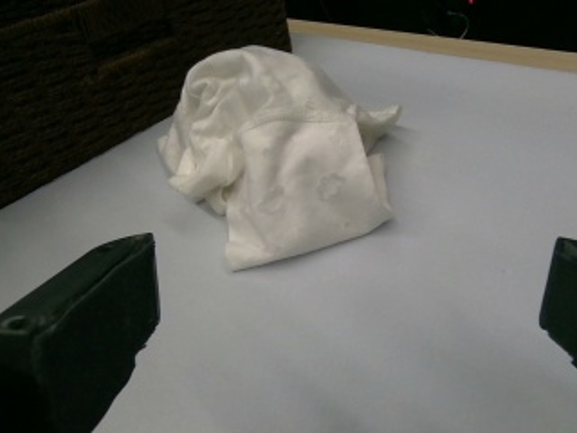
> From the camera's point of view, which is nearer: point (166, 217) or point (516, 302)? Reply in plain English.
Of point (166, 217) and point (516, 302), the lower depth value goes to point (516, 302).
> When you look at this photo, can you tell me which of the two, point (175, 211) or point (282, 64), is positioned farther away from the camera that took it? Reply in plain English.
Between point (282, 64) and point (175, 211), the one that lies farther from the camera is point (175, 211).
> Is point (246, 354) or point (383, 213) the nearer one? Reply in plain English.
From the camera's viewpoint, the closer of point (246, 354) and point (383, 213) is point (246, 354).
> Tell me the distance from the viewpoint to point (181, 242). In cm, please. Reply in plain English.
From the viewpoint of this photo, point (181, 242) is 27.2 cm away.
